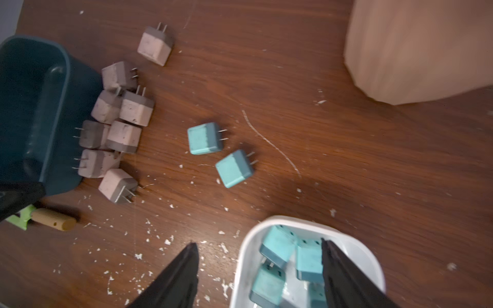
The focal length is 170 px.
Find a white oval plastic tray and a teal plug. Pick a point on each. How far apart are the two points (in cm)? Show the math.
White oval plastic tray: at (295, 291), depth ≈ 25.8 cm
Teal plug: at (204, 135), depth ≈ 26.2 cm
Offset across the image ≈ 25.7 cm
Depth offset = 26.2 − 25.8 = 0.4 cm
Total distance = √(offset across the image² + depth offset²) = √(25.7² + 0.4²) = 25.7 cm
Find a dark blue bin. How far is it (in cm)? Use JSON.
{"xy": [50, 87], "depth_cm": 35.7}
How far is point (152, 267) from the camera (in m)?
0.30
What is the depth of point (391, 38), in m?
0.15
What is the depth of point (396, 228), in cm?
23.9
